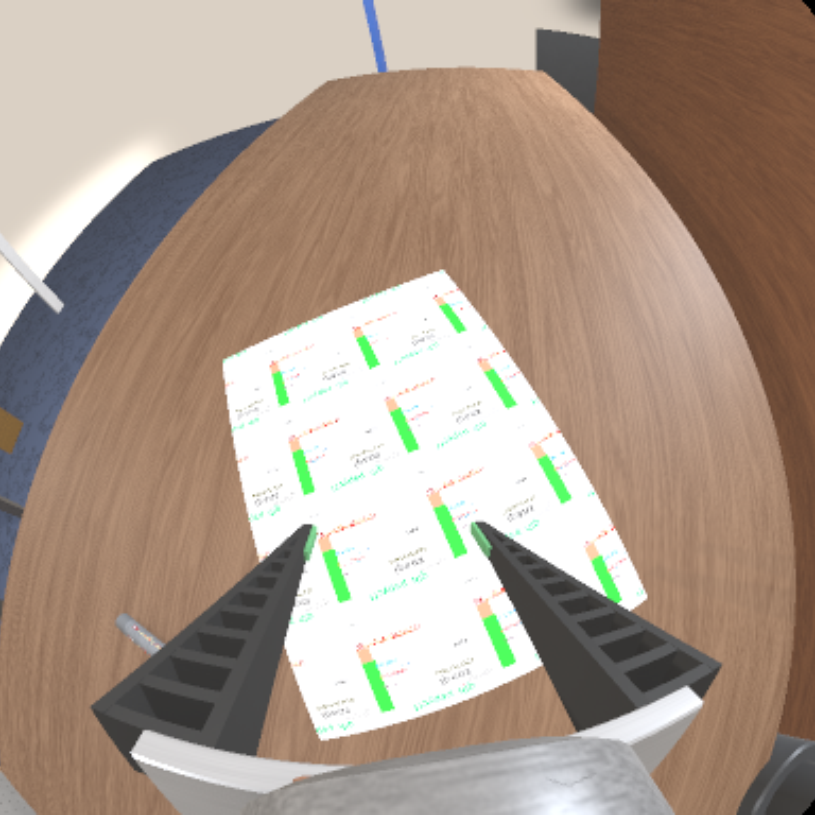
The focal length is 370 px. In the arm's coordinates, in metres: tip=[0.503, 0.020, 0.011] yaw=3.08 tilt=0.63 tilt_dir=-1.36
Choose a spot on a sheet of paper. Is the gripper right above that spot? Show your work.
Sheet of paper: pixel (400, 497)
Spot straight below the gripper: (410, 550)
Gap right in the image ≈ -0.005 m
Gap up in the image ≈ 0.033 m
Image right, in the arm's axes = (cos(yaw), sin(yaw)) = (cos(3.08), sin(3.08)) = (-0.998, 0.062)
Image up, in the arm's axes = (-sin(yaw), cos(yaw)) = (-0.062, -0.998)
Move = gap right × image right + gap up × image up = -0.005 × (-0.998, 0.062) + 0.033 × (-0.062, -0.998) = (0.003, -0.033) m
New position = tip + move = (0.503, 0.020) + (0.003, -0.033) = (0.506, -0.013) m
Distance to move = √(0.003² + (-0.033)²) = 0.033 m
Lined up (within 0.02 m)? 0.033 ≥ 0.02, so no
